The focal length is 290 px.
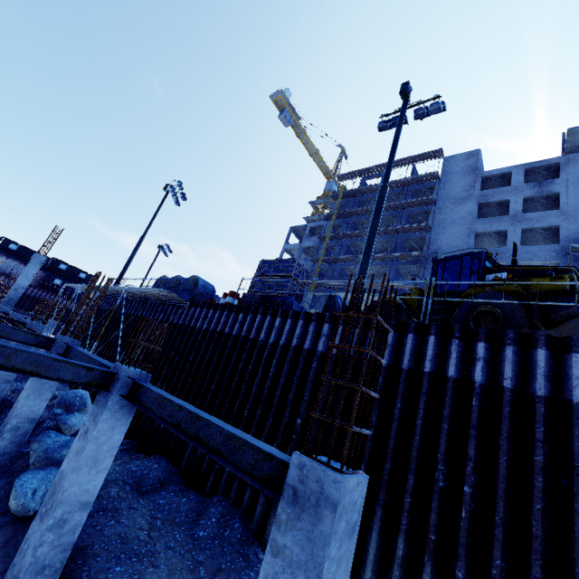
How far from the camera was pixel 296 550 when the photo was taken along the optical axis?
8.63ft

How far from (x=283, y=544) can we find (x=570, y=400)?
572 cm

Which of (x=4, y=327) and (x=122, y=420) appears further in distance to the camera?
(x=4, y=327)

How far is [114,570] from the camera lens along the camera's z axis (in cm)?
566

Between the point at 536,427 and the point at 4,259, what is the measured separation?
177 ft

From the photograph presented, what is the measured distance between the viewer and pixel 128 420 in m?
5.96

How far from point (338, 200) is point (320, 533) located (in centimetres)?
4479

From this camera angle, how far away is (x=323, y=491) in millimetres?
2719

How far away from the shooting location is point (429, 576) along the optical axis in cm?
522

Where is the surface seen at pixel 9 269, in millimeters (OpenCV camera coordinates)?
(-35725, -2597, 36938)

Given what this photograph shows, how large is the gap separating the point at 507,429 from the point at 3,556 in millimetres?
10368

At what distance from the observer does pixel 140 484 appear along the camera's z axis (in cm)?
898

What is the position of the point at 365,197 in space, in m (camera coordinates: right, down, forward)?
(11.59, -14.09, 44.41)

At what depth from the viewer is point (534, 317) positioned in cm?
771

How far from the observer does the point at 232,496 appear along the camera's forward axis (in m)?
8.16

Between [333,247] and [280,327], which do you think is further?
[333,247]

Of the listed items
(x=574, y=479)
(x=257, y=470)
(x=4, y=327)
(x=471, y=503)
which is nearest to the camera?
(x=257, y=470)

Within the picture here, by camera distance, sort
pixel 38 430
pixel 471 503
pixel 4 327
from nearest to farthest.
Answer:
pixel 471 503 → pixel 4 327 → pixel 38 430

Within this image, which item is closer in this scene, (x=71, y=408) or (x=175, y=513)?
(x=175, y=513)

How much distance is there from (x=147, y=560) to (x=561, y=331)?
1157 centimetres

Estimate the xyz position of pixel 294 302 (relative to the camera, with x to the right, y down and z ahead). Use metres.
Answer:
(0.21, 0.54, 11.96)

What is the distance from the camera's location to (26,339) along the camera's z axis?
868 cm

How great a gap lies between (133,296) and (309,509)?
1867 cm
